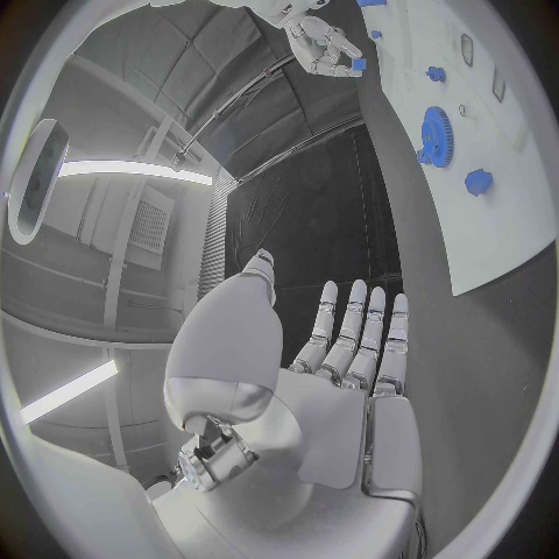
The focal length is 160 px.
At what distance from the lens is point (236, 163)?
1266 millimetres

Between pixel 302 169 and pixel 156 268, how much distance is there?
205.2 cm

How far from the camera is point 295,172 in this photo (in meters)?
1.014

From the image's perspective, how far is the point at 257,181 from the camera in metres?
1.262

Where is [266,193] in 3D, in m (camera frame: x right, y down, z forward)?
(-0.127, -0.549, 1.175)

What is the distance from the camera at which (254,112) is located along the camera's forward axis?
852mm

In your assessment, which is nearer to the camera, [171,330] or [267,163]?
[267,163]

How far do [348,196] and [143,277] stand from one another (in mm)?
2341

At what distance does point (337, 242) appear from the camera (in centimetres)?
79.3

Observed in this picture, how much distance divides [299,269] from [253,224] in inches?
21.89

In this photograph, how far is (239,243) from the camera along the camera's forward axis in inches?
52.57

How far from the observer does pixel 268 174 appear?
1.186m

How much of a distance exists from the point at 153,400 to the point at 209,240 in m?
1.856

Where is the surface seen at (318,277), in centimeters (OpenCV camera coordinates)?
(19.6, -1.5, 84.6)

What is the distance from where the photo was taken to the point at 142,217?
4.913 feet

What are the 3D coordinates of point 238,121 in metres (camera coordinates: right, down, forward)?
(-0.317, -0.919, 0.902)

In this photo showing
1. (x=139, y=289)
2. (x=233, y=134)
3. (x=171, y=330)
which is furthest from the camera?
(x=171, y=330)

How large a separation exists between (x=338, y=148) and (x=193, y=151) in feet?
7.866

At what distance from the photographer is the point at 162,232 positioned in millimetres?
1794

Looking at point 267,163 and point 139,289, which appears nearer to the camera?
point 267,163

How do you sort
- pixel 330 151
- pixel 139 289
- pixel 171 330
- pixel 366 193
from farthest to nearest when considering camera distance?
pixel 171 330, pixel 139 289, pixel 330 151, pixel 366 193

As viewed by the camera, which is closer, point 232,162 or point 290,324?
point 290,324

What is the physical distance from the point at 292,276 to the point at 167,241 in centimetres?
200.1
